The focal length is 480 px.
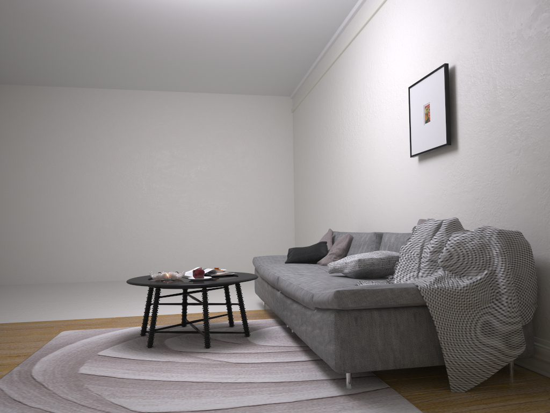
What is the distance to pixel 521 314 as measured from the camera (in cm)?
241

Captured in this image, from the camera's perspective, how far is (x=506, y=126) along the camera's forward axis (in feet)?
9.12

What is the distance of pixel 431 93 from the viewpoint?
3.51 m

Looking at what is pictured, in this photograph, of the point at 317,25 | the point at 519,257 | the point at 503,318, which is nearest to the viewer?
the point at 503,318

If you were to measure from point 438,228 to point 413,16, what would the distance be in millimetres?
2109

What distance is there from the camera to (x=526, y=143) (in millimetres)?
2615

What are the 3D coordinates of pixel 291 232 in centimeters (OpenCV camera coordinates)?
(-4, 46, 855)

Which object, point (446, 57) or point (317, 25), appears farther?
point (317, 25)

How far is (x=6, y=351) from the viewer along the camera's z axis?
3.18 meters

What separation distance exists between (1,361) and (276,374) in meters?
1.77

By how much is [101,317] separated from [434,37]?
3.79 metres

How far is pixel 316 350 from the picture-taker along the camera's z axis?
2530mm

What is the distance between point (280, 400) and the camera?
2140 millimetres

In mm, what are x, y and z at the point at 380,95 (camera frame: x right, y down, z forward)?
(841, -1078, 4626)

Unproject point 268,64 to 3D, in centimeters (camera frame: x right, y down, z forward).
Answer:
(-38, -209, 696)

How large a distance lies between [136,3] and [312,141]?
10.3 feet

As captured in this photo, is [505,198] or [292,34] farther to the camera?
[292,34]

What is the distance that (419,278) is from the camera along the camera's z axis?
2518 mm

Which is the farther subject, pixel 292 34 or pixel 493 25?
pixel 292 34

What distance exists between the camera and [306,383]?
237 centimetres

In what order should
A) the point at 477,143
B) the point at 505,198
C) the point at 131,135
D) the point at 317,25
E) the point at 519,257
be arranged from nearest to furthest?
the point at 519,257, the point at 505,198, the point at 477,143, the point at 317,25, the point at 131,135

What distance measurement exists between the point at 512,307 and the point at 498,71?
1423 millimetres

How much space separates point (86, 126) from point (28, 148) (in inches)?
37.8
